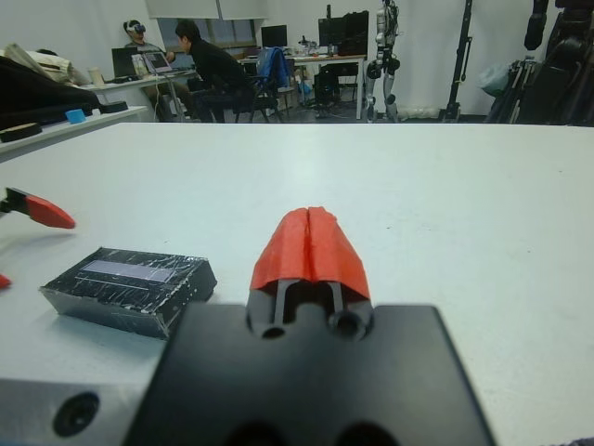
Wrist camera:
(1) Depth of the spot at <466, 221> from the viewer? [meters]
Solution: It's 0.267 meters away.
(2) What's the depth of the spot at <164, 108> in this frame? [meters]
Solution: Its depth is about 2.570 meters.
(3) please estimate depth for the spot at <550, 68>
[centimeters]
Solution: About 111.3 centimeters.
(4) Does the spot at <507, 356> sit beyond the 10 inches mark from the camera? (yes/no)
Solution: no
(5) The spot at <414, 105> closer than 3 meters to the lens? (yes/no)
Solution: yes
